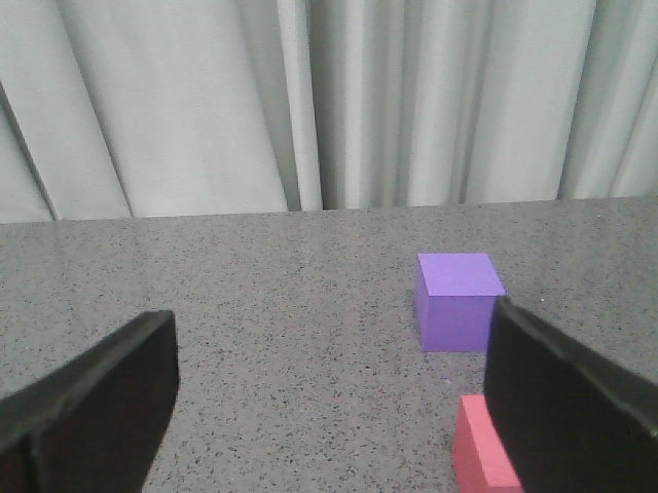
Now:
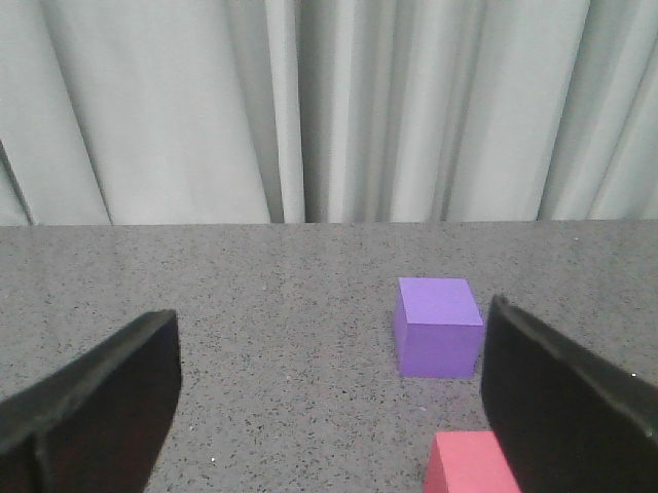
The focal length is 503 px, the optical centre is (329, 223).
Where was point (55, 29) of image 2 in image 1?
[72, 25]
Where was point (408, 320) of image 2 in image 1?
[430, 293]
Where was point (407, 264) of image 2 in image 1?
[426, 245]
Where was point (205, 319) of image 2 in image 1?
[227, 303]
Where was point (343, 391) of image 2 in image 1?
[367, 367]
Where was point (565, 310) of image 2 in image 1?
[590, 284]
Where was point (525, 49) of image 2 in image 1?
[539, 25]
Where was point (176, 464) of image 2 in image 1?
[203, 438]
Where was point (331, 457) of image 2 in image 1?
[357, 429]
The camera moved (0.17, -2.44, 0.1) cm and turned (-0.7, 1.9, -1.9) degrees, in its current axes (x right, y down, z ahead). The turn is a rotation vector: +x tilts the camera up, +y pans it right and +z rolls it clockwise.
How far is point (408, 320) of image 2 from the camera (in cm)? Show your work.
Same point in image 1: (430, 293)
Lens distortion: small
With the camera's turn undone = (430, 293) rotated by (0.7, -1.9, 1.9) degrees = (410, 289)
Disparity in y = 289 - 320 = -31 px
Pixels from centre = 289 - 223 = 66 px
Depth = (focal length · move down - pixels from centre · move ahead) / disparity = (503 · (-2.44) - 66 · 0.1) / (-31) = (-1227.32 - 6.6) / (-31) = -1233.92 / (-31) = 39.8 cm
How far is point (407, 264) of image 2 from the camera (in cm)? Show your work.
Same point in image 1: (426, 245)
Lens distortion: small
With the camera's turn undone = (426, 245) rotated by (0.7, -1.9, 1.9) degrees = (408, 242)
Disparity in y = 242 - 264 = -22 px
Pixels from centre = 242 - 223 = 19 px
Depth = (focal length · move down - pixels from centre · move ahead) / disparity = (503 · (-2.44) - 19 · 0.1) / (-22) = (-1227.32 - 1.9) / (-22) = -1229.22 / (-22) = 55.9 cm
